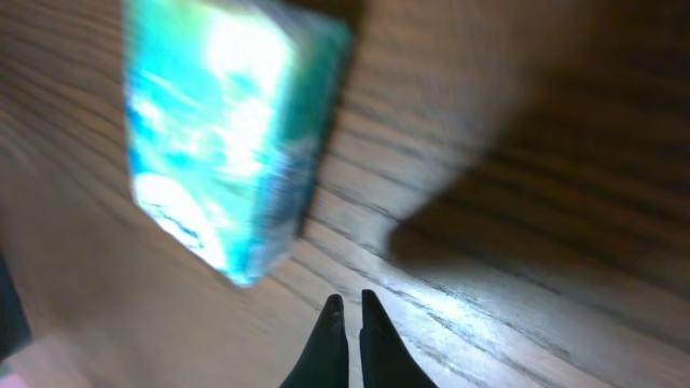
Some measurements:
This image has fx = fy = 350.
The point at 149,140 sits 9.9 centimetres from the camera.
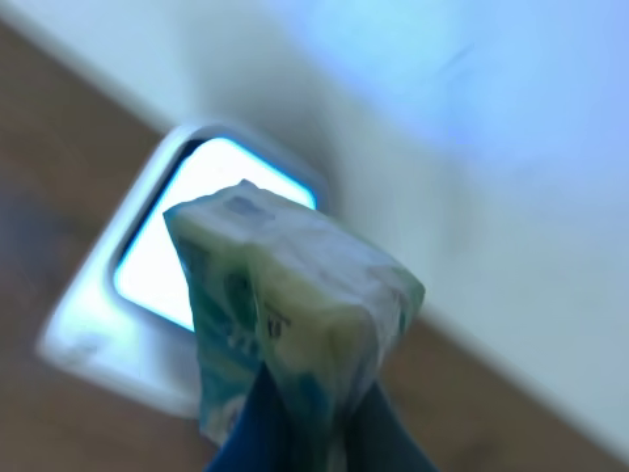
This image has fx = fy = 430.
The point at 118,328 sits 17.5 centimetres from the camera.
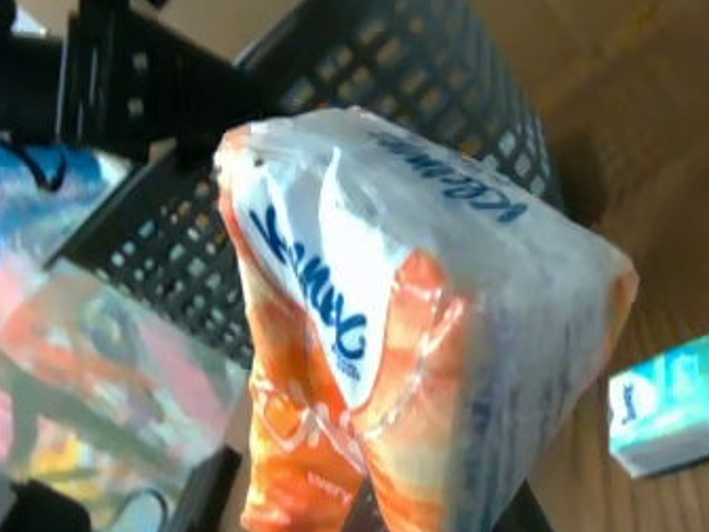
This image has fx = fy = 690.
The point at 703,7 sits 70.0 centimetres from the camera.
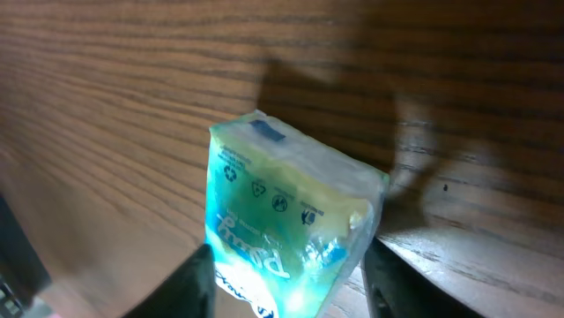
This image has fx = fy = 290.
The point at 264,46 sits 9.5 centimetres from the camera.
